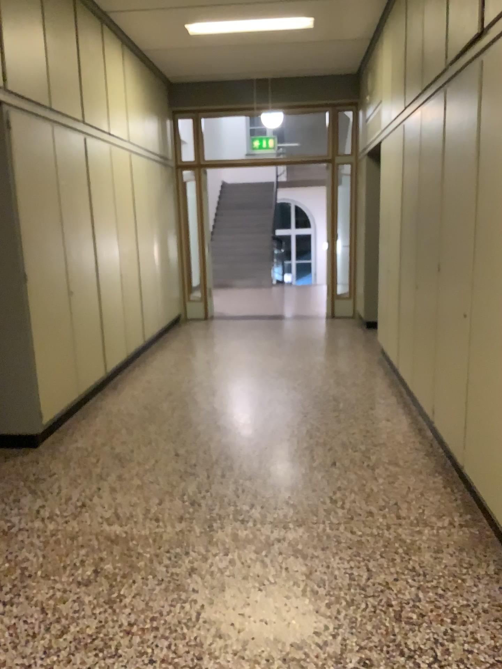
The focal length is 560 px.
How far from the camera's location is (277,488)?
10.1ft

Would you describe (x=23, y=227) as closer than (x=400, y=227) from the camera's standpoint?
Yes

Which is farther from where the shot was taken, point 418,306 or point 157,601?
point 418,306

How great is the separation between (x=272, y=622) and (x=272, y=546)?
0.47 m

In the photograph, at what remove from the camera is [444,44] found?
3186 millimetres

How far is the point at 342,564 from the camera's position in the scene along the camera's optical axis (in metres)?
2.41

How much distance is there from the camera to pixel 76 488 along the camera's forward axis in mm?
3154

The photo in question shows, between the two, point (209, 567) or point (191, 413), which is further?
point (191, 413)

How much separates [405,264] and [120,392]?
260cm

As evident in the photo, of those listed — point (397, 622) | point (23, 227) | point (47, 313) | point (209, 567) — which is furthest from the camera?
point (47, 313)

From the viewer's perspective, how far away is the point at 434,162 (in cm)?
342

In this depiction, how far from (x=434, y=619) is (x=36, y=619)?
149 centimetres

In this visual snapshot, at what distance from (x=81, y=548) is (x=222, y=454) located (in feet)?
3.82

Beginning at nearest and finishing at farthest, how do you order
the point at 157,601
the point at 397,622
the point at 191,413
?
1. the point at 397,622
2. the point at 157,601
3. the point at 191,413

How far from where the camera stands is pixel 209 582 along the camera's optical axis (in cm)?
232

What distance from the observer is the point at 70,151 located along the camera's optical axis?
169 inches

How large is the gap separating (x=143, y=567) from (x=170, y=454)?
1167 mm

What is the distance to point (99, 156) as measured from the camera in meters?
4.86

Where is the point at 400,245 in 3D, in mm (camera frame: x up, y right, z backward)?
(661, 1217, -4559)

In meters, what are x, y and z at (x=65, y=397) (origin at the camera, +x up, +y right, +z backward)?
(-0.52, -1.36, -4.16)

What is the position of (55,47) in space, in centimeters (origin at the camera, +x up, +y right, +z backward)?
(201, -140, -403)

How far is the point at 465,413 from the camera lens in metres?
2.90

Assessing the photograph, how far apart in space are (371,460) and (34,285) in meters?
2.40
